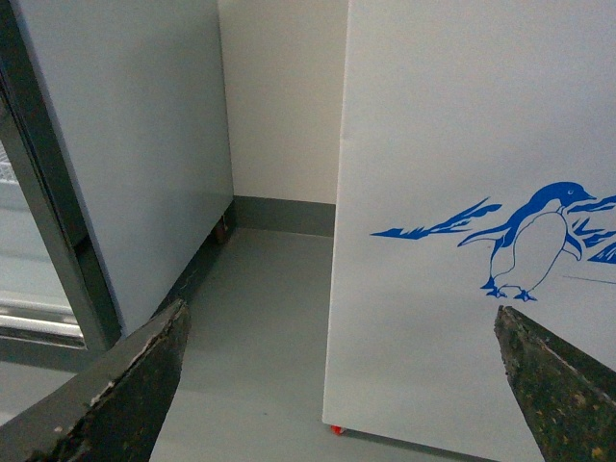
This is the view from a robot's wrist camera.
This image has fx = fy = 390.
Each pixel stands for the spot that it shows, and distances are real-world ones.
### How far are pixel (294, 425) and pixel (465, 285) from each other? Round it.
about 37cm

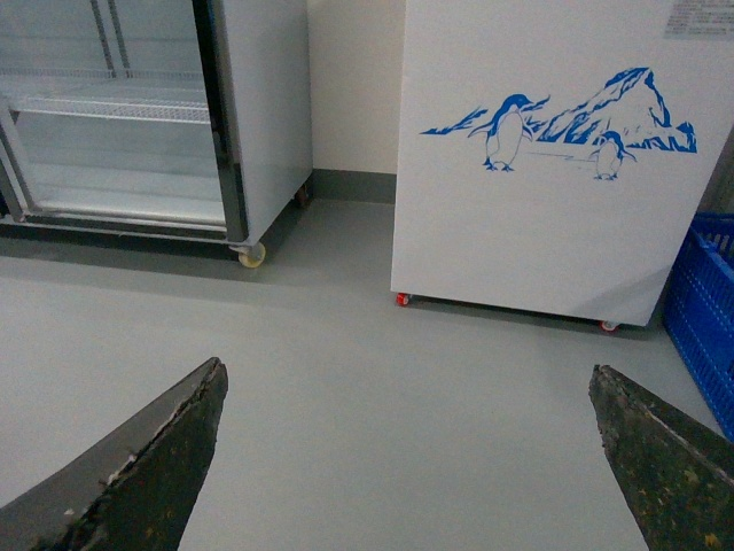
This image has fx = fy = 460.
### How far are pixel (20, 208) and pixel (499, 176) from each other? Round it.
about 105cm

